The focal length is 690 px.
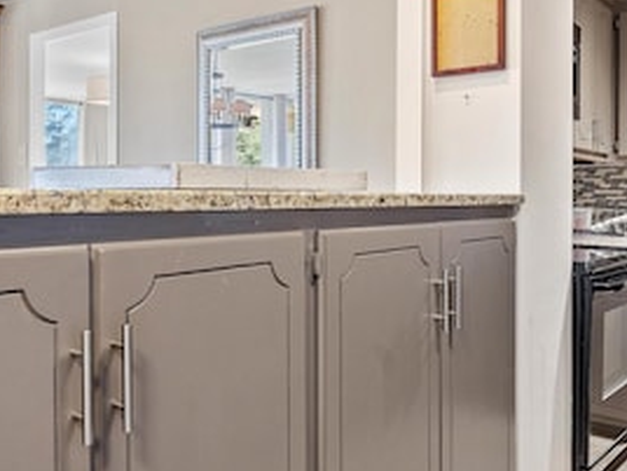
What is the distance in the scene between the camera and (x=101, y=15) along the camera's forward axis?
3.69 meters

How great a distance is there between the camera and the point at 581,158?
326cm

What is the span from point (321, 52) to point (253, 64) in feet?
1.28

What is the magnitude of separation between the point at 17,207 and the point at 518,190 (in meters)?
1.46

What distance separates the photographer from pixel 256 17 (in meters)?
2.90

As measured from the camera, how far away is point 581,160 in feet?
10.9

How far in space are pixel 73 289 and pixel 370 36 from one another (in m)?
1.89

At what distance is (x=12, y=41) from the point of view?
438cm

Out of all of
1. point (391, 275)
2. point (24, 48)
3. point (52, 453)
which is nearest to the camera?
point (52, 453)

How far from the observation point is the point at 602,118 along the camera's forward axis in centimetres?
344

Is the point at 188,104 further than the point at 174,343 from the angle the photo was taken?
Yes

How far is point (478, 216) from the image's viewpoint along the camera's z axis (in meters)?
1.84

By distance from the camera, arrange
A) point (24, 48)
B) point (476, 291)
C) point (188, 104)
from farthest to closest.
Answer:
point (24, 48)
point (188, 104)
point (476, 291)

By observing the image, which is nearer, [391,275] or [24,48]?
[391,275]

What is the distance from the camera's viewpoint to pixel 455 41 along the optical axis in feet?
6.79

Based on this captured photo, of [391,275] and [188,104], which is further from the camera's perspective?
[188,104]

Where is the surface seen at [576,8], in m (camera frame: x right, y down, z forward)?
(1.27, -1.09, 3.17)

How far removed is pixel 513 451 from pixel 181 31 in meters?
2.35

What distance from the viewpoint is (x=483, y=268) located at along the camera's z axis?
181 centimetres

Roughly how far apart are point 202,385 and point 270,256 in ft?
0.80

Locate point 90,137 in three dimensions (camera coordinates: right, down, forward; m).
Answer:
(-1.21, -0.55, 3.89)

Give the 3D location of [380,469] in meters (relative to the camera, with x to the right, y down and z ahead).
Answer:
(0.14, 0.49, 1.45)

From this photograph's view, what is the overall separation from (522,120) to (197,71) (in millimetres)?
1695
